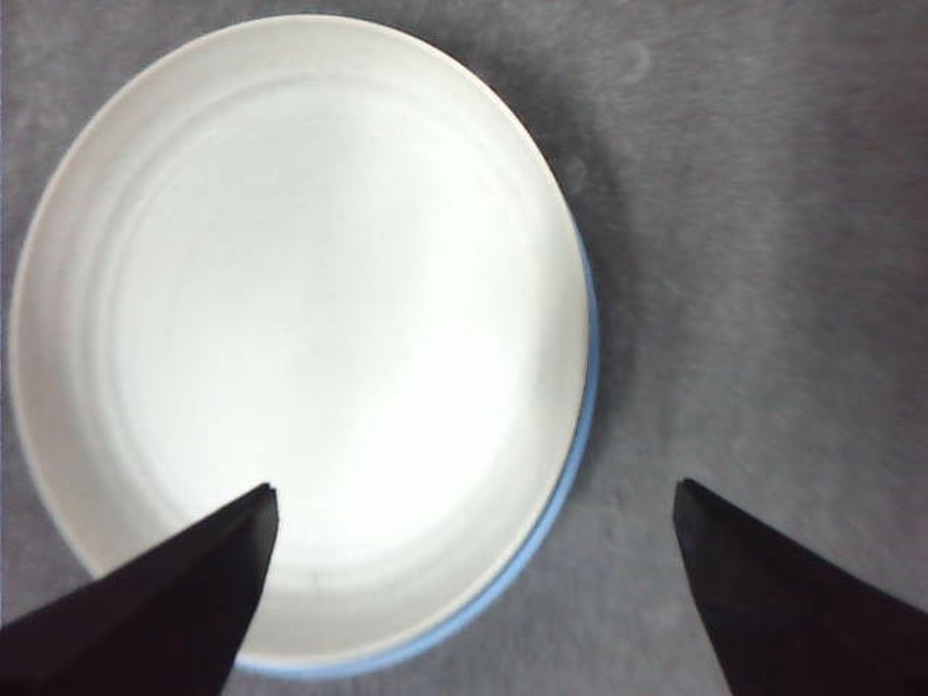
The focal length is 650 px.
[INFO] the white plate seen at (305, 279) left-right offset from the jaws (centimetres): 6.4 to the left
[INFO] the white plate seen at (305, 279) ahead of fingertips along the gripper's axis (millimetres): 130
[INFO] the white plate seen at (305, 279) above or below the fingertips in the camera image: above
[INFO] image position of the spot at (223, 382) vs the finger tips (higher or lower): higher
